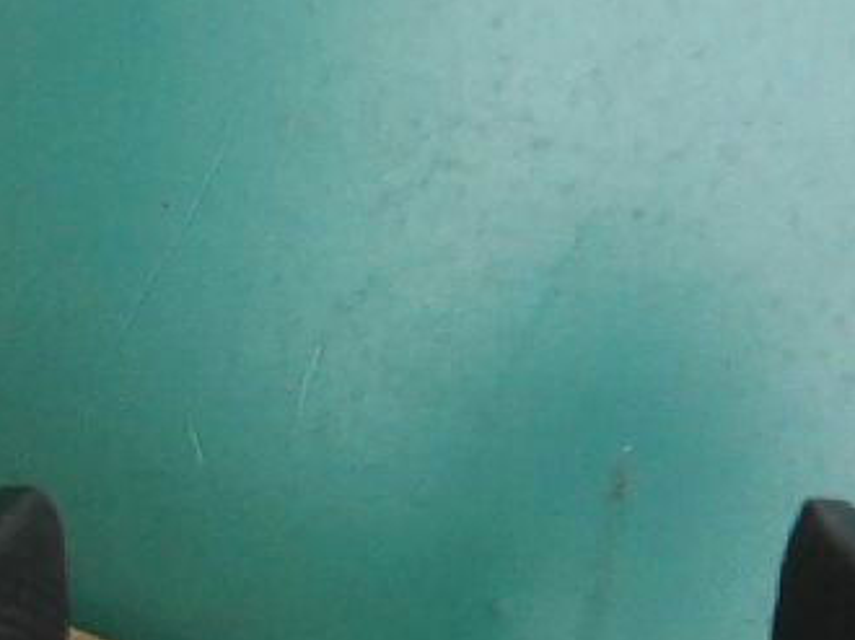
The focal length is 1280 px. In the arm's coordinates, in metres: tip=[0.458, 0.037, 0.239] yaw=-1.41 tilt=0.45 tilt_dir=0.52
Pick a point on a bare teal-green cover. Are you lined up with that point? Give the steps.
Bare teal-green cover: pixel (617, 76)
Where the gripper would land: (529, 440)
Error right in the picture: about 0.018 m
Error up in the picture: about 0.079 m
Picture right, in the arm's axes = (cos(yaw), sin(yaw)) = (cos(-1.41), sin(-1.41)) = (0.160, -0.987)
Picture up, in the arm's axes = (-sin(yaw), cos(yaw)) = (0.987, 0.160)
Move = error right * picture right + error up * picture up = 0.018 * (0.160, -0.987) + 0.079 * (0.987, 0.160) = (0.081, -0.005) m
Goal = tip + move = (0.458, 0.037) + (0.081, -0.005) = (0.539, 0.032) m
Length of the move = sqrt(0.081^2 + (-0.005)^2) = 0.081 m
Lined up (within 0.02 m)? 0.081 >= 0.02, so no
